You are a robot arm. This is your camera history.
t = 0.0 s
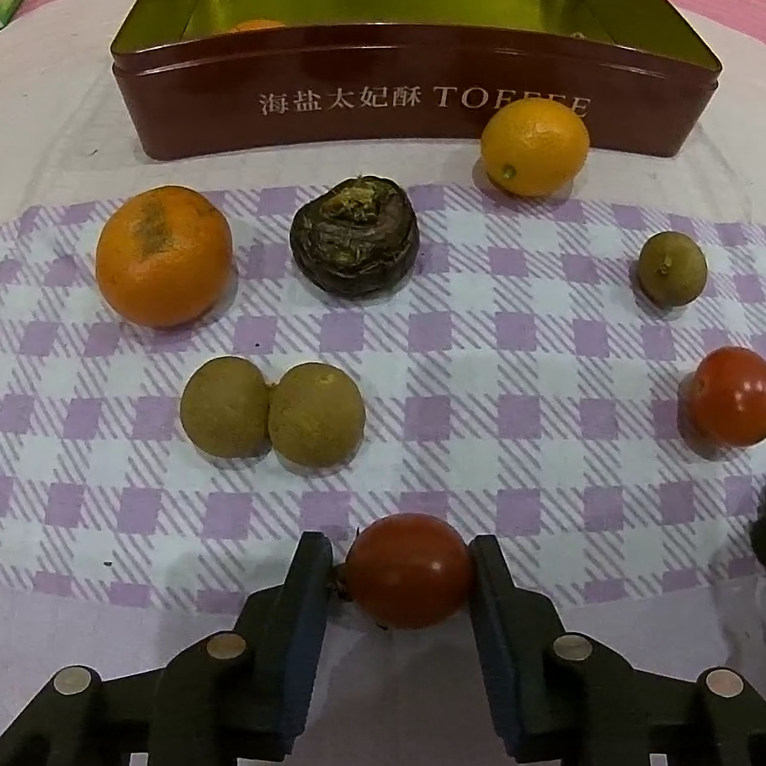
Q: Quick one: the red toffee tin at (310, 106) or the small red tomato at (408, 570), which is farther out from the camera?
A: red toffee tin
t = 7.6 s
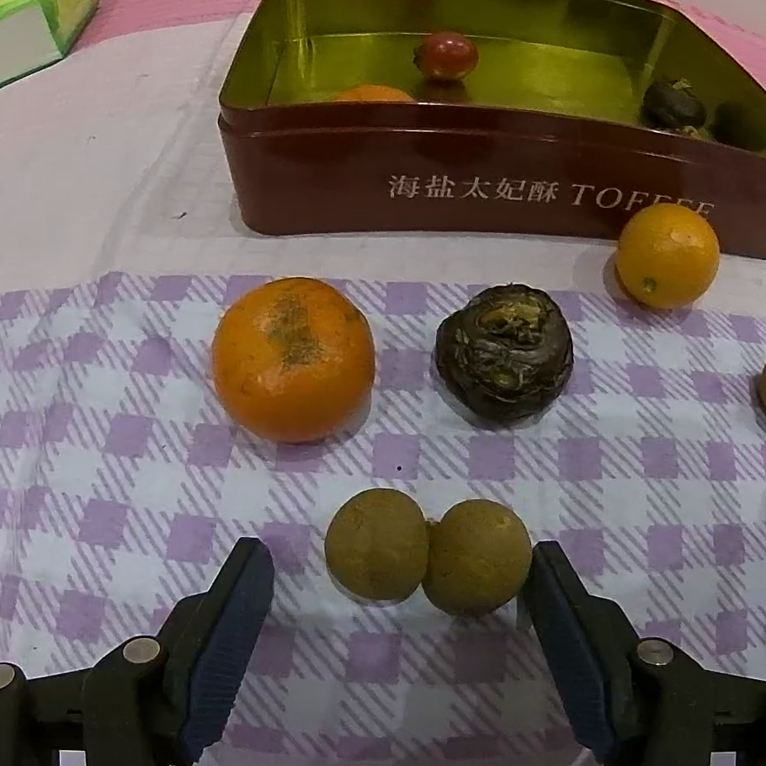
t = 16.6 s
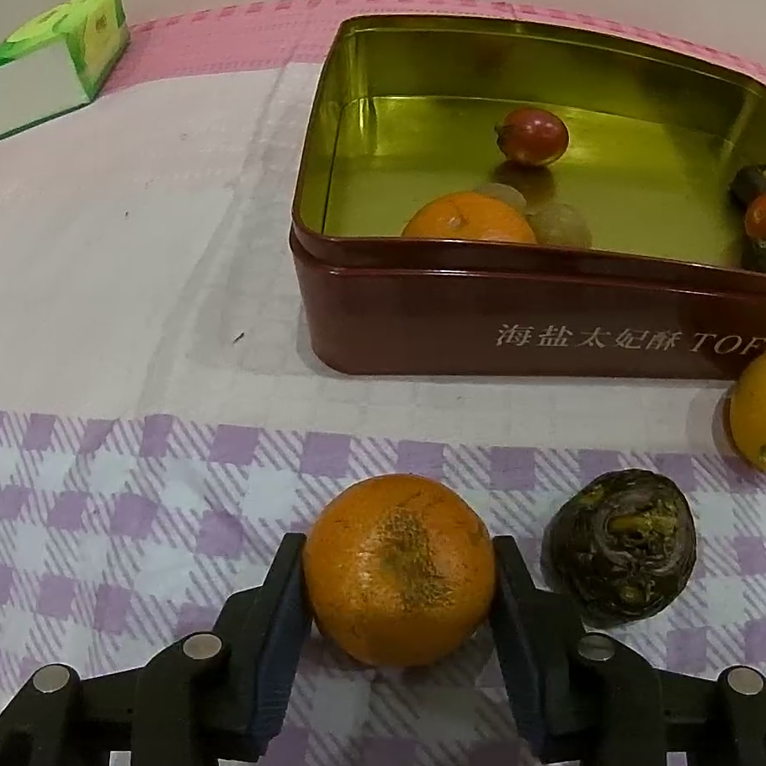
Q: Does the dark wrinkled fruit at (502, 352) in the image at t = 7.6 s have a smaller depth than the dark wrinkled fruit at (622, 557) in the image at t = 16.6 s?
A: No
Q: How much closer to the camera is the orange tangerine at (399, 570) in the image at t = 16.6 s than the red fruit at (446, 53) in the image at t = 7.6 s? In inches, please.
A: 4
